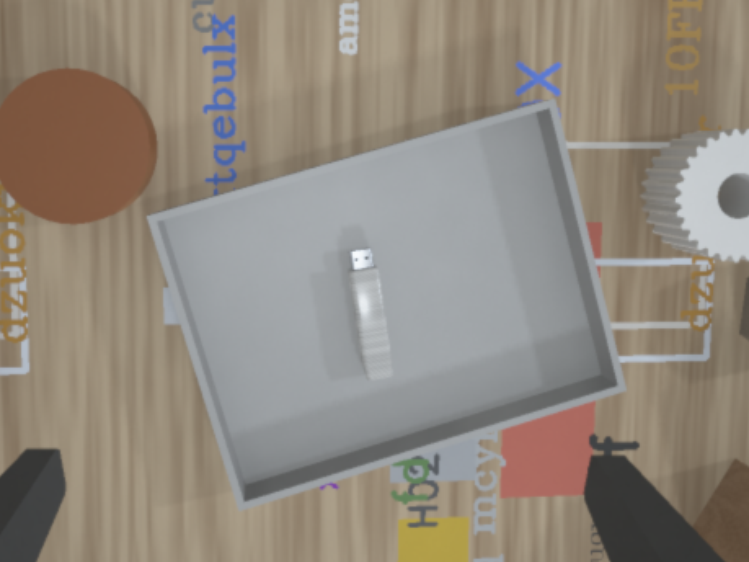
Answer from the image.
### Sideways and up-down adjustment to point the claw at the cap, in mm?
85 mm left / 18 mm up

### Distance of the gear from the gripper fingertips, in mm?
208 mm

### The plug seen at (x=369, y=314) within 75 mm of the fingers' ends? Return a boolean.
False

### After a 60 mm push forward along its pointing axis, is the end effector still shy of the cap? Return a boolean.
True

